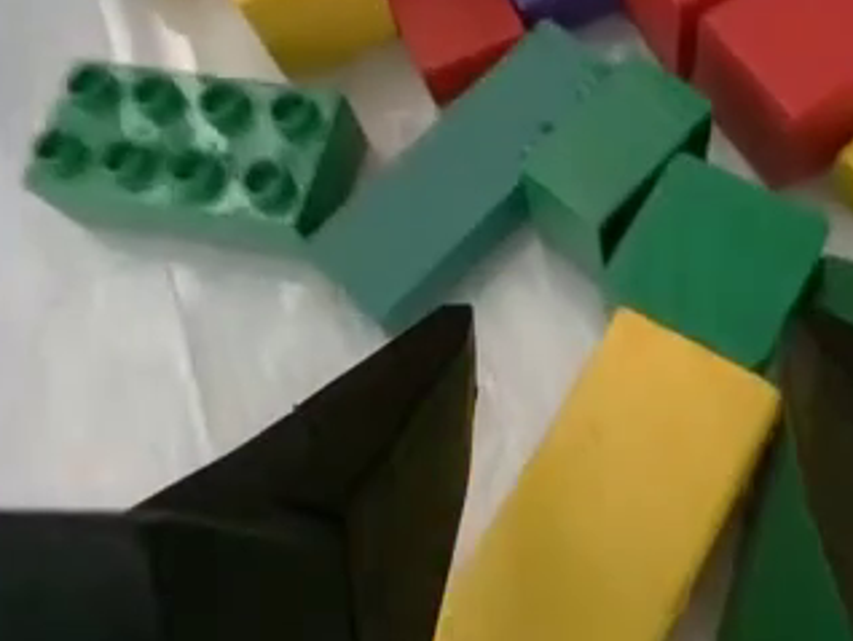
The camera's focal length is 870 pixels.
true width of the green block (cm) = 3.0
real distance the long yellow bar located at (x=604, y=494) to the green block located at (x=720, y=258) (cm) = 4.3
the studded green brick estimated length (cm) = 6.6
foreground pick, the green block vs the studded green brick = green block
width across the studded green brick (cm) = 3.4
the long yellow bar z distance from camera (cm) = 13.1
